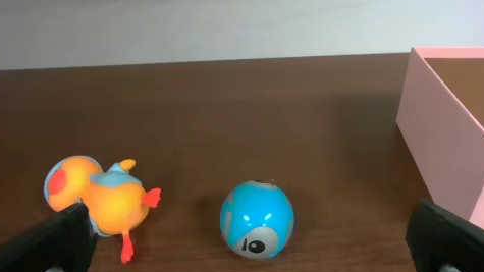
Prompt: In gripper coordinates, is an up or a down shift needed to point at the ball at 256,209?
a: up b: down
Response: b

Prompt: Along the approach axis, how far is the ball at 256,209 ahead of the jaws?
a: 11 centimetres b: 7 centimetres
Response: a

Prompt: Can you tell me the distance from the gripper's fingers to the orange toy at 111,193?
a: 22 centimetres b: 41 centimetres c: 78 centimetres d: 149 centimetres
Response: a

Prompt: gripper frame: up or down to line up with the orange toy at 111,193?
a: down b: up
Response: a

